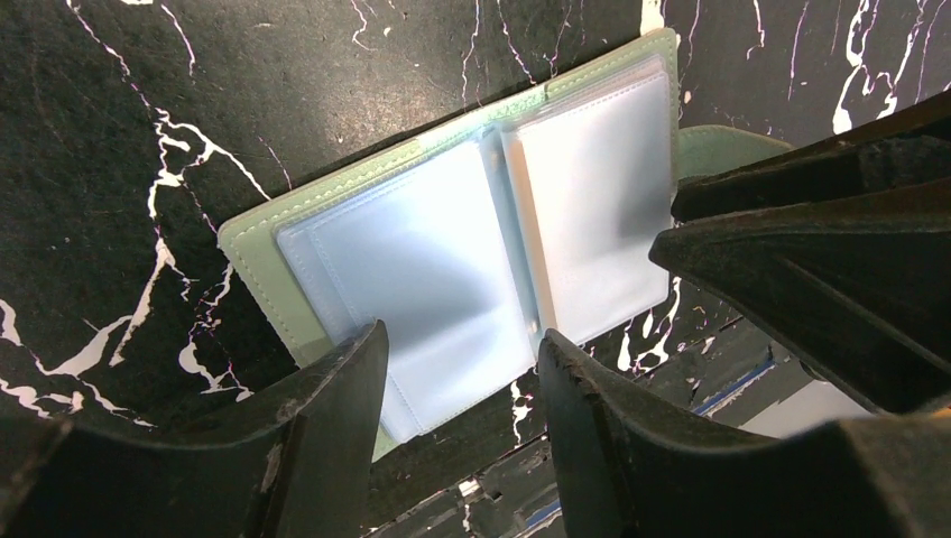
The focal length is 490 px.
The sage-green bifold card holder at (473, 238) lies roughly 30 mm from the fingertips.
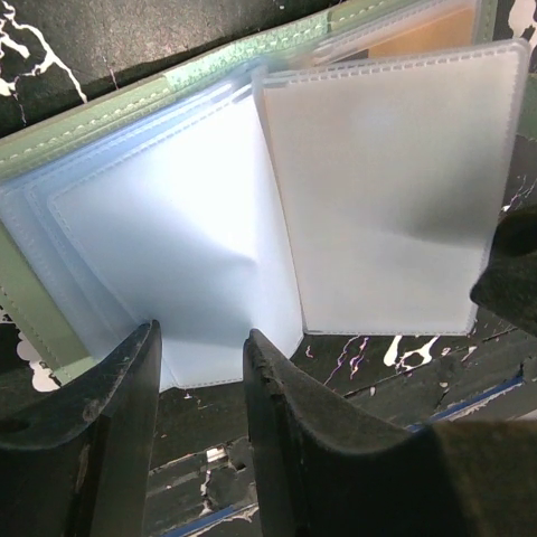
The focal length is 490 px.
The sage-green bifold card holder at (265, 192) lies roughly 47 mm from the fingertips.
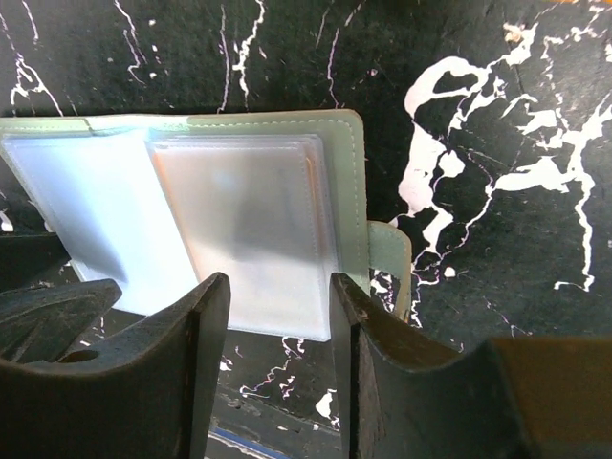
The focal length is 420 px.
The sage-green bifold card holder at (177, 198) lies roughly 50 mm from the fingertips.
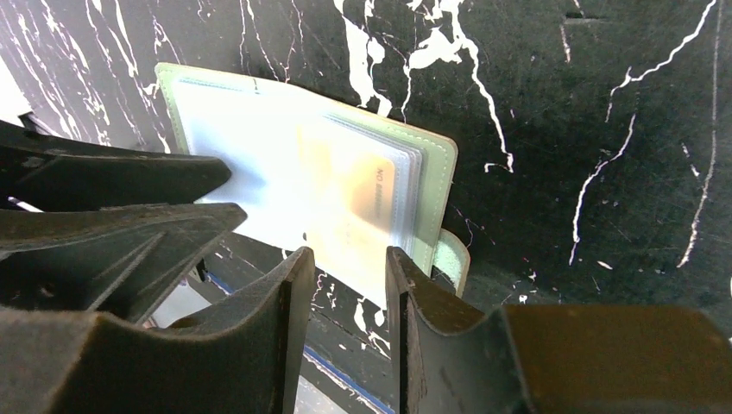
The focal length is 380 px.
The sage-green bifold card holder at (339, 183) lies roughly 38 mm from the fingertips.
